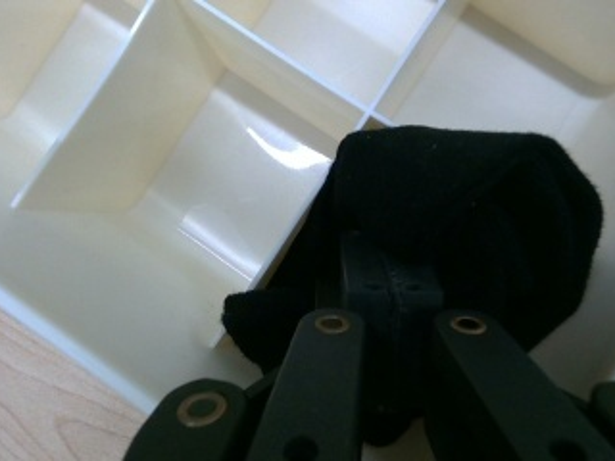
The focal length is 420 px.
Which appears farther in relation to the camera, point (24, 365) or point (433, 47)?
point (24, 365)

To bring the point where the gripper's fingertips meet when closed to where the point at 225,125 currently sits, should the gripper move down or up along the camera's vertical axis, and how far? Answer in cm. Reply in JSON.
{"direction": "up", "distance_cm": 4.5}

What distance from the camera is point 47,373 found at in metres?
0.153

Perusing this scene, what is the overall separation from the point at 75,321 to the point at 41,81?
118 millimetres

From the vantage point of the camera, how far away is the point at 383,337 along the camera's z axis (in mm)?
78

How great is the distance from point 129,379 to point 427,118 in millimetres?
116

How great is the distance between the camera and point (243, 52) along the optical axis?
11.3 cm

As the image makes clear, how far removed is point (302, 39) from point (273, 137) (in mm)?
35

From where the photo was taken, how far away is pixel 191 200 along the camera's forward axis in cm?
14.7

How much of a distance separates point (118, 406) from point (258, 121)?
11.0cm

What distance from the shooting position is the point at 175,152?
0.148 meters

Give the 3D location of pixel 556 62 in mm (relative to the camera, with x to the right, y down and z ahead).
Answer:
(83, -56, 132)

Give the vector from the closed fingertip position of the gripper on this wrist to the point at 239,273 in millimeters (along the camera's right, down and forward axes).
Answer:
(-40, 6, 33)

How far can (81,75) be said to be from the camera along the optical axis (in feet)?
0.499

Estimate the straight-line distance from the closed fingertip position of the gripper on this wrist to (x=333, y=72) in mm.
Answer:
70

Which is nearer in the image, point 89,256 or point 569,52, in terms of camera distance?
point 89,256

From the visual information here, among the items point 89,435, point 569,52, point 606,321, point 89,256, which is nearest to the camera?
point 606,321

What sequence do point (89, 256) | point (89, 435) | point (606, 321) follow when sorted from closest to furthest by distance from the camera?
point (606, 321), point (89, 256), point (89, 435)

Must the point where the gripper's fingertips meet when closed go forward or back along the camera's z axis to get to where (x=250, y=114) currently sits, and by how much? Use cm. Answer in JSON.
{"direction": "forward", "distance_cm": 3.4}

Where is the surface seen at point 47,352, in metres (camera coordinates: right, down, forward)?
(-0.092, 0.043, 0.153)

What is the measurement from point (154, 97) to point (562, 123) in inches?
5.05

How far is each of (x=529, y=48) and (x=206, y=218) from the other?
0.123 meters

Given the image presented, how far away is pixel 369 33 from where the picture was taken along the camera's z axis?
141 mm

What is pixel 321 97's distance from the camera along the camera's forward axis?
0.102 meters

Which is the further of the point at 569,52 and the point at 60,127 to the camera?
the point at 60,127

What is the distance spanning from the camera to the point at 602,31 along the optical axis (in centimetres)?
11.1

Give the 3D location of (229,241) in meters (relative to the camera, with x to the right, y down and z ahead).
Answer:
(-0.026, 0.004, 0.145)
